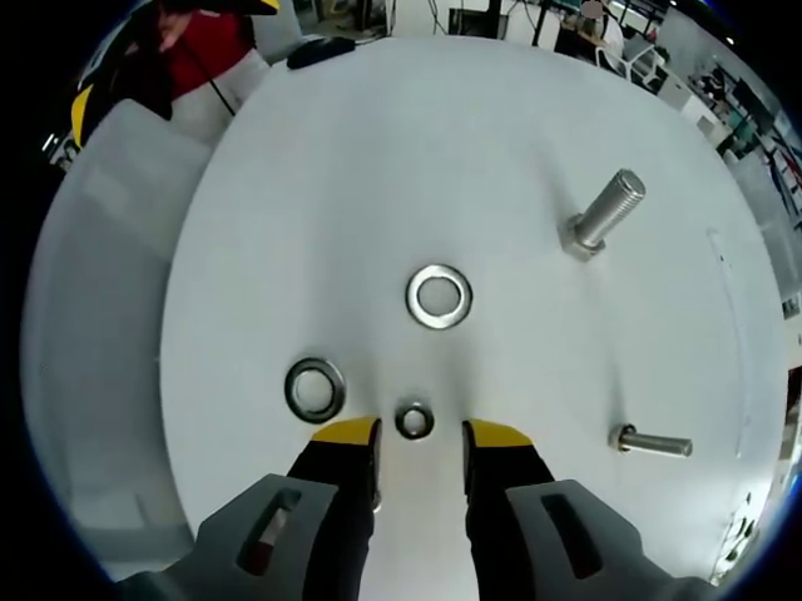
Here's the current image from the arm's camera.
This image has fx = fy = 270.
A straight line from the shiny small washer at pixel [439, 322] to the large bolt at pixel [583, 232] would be 10.0 centimeters long.
